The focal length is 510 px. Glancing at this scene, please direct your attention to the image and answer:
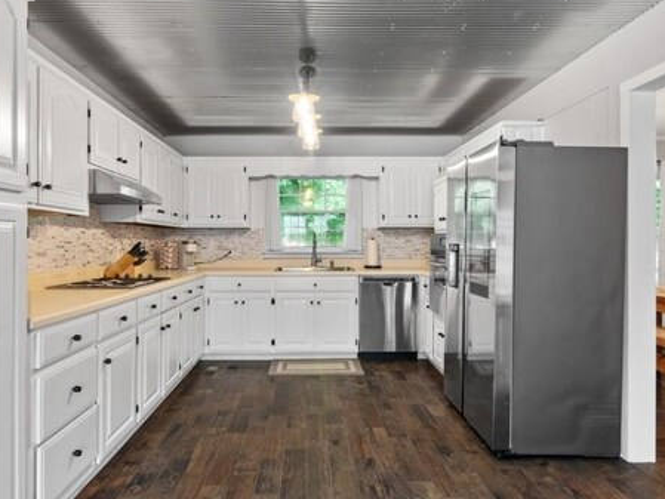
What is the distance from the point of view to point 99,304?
7.98ft

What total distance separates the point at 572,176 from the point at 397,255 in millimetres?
3120

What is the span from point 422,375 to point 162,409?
7.54ft

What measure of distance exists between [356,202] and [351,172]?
0.41 metres

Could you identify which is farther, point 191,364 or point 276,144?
point 276,144

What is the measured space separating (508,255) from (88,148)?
100 inches

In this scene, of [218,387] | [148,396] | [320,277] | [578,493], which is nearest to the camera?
[578,493]

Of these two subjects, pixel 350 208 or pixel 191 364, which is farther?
pixel 350 208

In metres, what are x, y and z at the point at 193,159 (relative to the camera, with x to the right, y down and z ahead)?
(-1.51, -0.98, 5.46)

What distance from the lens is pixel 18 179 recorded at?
5.79ft

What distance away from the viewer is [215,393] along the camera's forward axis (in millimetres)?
4025

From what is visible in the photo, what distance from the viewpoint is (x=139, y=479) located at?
2.55 m

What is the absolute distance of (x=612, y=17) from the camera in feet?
9.38

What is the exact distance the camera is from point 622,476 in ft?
8.88

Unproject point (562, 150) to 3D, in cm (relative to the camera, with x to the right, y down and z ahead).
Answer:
(126, -55, 287)

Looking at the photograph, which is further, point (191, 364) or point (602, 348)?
point (191, 364)

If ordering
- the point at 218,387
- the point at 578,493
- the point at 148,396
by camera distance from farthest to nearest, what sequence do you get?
the point at 218,387, the point at 148,396, the point at 578,493

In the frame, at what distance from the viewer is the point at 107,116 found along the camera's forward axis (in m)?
3.32

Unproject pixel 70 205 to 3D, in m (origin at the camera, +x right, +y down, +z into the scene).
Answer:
(-1.45, -0.24, 2.75)

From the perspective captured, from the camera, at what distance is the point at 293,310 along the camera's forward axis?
5102 mm

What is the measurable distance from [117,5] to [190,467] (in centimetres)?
247

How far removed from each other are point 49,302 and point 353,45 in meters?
2.29

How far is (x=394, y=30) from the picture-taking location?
9.88 ft
